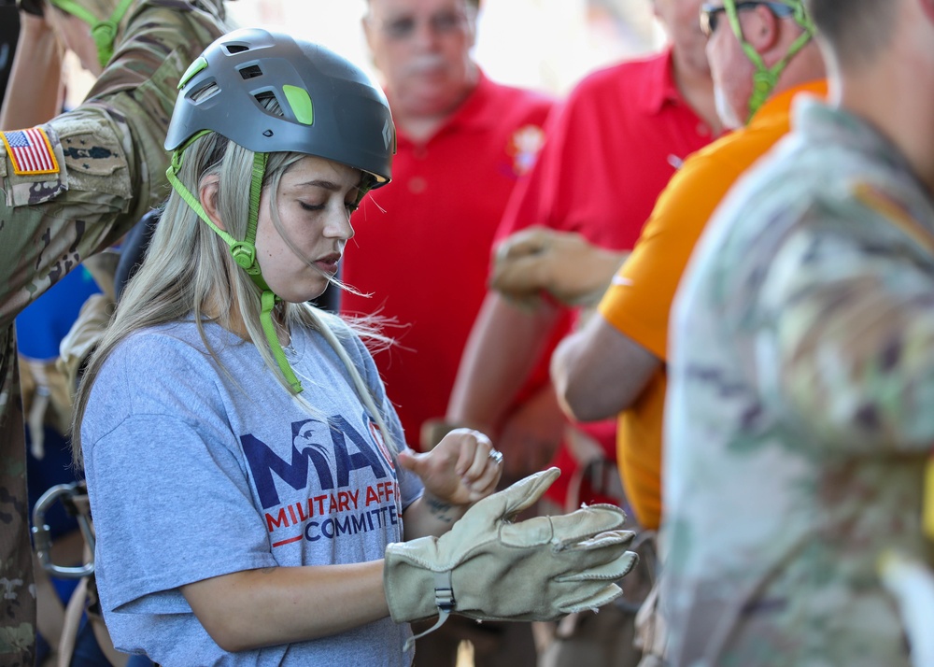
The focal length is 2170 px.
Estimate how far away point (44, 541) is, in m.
5.246
